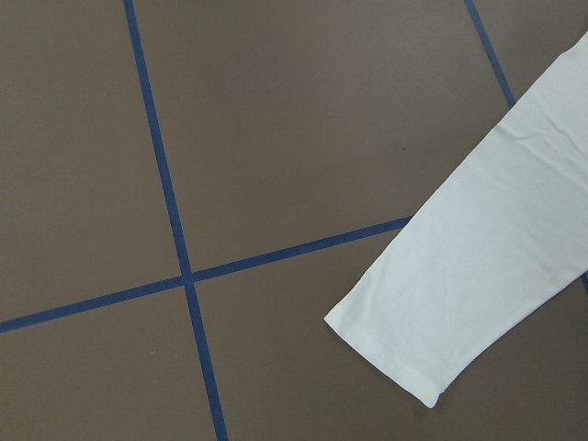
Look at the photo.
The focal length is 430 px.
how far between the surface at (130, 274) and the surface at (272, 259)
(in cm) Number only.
14

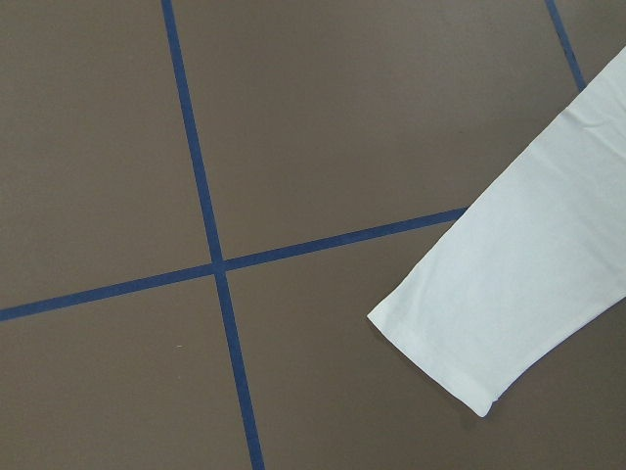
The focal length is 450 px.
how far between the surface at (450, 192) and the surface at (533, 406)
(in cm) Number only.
21

